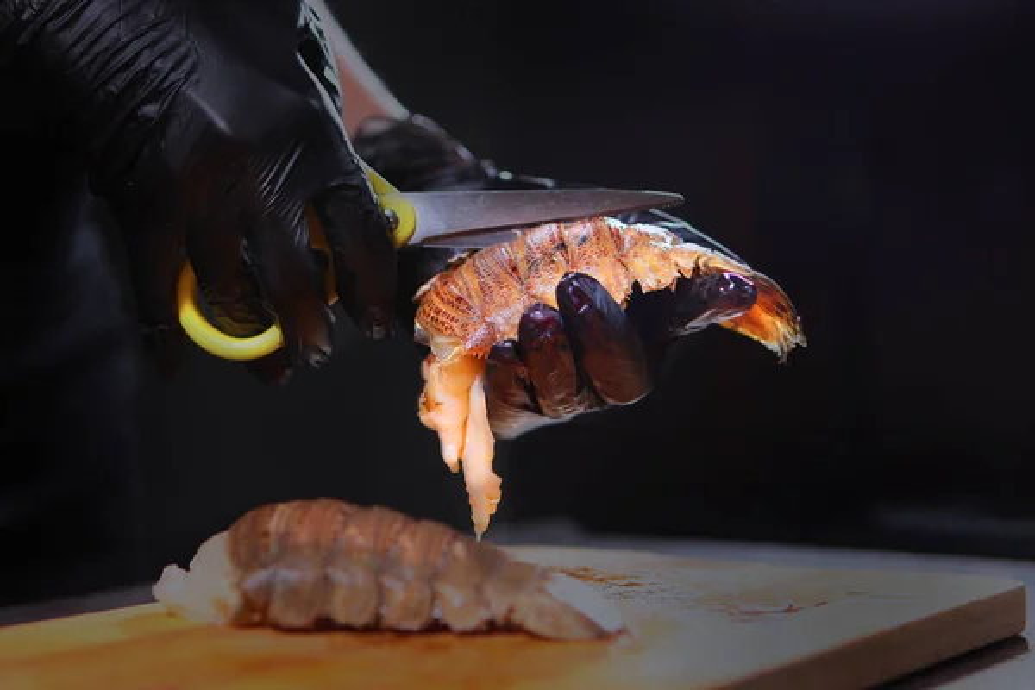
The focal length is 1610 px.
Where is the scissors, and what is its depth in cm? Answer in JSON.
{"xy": [428, 232], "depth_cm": 63.1}
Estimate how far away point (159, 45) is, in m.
0.622
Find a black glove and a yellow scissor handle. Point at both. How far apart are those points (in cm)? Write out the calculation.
Black glove: pixel (585, 313), depth: about 60.0 cm
Yellow scissor handle: pixel (273, 332), depth: about 61.6 cm
Difference in the image plane: about 11.9 cm
Depth difference = 61.6 - 60.0 = 1.6 cm
Total distance = sqrt(difference in the image plane^2 + depth difference^2) = sqrt(11.9^2 + 1.6^2) = 12.0 cm
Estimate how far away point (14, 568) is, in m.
0.720
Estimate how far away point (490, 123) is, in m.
0.824
